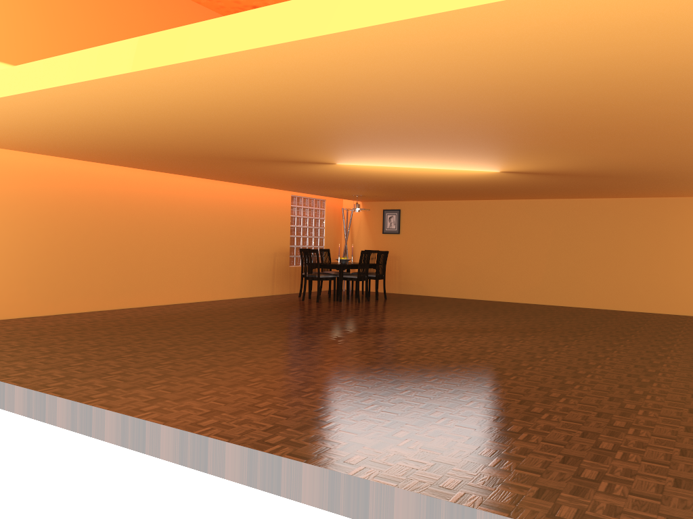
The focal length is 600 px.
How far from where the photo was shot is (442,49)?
8.21 ft

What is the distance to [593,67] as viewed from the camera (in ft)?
8.79

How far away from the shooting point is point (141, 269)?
25.4 ft

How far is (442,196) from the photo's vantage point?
9869 millimetres

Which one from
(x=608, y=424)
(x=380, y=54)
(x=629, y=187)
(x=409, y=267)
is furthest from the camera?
(x=409, y=267)

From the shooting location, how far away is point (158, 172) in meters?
7.90

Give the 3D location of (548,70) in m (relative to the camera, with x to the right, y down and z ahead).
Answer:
(0.93, -0.87, 2.75)

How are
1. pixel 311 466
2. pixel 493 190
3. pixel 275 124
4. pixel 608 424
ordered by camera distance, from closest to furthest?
pixel 311 466 → pixel 608 424 → pixel 275 124 → pixel 493 190

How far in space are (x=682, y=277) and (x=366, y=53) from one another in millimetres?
7853

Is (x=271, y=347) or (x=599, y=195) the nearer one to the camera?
(x=271, y=347)

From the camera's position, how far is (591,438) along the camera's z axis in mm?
2860

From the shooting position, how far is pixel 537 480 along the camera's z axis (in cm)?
232

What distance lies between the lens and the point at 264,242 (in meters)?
9.80

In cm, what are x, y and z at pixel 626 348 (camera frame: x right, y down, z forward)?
(259, 83, 556)

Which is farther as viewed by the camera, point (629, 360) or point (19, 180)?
point (19, 180)

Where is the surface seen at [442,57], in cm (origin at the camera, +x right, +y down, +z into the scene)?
(42, -88, 260)

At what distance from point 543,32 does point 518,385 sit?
7.83 feet

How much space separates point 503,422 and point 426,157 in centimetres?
305

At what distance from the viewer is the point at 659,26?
7.15 ft

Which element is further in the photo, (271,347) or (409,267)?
(409,267)

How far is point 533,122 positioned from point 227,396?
8.42 feet

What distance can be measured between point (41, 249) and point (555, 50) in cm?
594

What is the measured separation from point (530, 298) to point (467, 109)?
6.86 m
